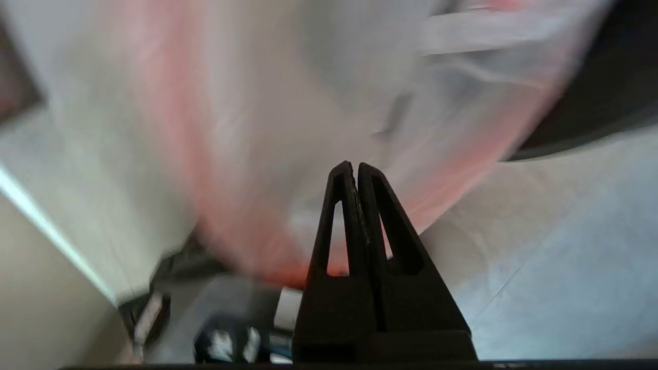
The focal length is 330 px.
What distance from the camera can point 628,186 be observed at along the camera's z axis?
49.7cm

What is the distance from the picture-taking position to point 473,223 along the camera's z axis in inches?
23.24

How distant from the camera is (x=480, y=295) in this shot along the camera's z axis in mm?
723

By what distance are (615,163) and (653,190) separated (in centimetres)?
8.5

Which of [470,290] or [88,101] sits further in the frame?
[470,290]

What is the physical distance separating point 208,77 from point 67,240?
66.5 cm

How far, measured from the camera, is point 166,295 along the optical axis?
39.2cm

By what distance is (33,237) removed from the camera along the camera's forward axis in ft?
2.678

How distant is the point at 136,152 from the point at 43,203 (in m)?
0.345

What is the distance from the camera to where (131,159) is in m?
0.624

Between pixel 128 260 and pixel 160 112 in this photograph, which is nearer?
pixel 160 112

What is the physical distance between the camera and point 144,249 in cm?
80.1

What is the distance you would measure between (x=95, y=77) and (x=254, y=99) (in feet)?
0.864

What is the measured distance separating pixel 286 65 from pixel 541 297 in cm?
69.1

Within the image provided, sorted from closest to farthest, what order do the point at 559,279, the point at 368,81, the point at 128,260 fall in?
the point at 368,81, the point at 559,279, the point at 128,260

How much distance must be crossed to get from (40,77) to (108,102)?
0.110 meters

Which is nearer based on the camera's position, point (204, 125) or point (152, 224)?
point (204, 125)

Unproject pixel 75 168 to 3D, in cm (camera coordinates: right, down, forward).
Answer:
(-51.3, -3.7, 66.4)

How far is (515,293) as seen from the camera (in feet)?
2.286

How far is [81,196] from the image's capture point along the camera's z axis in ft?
2.351

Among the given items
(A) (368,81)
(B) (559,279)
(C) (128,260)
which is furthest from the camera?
(C) (128,260)

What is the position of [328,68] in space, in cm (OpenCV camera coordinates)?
(-0.1, -16.2, 45.3)

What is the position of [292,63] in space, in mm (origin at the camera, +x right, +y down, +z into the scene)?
(-51, -170, 457)
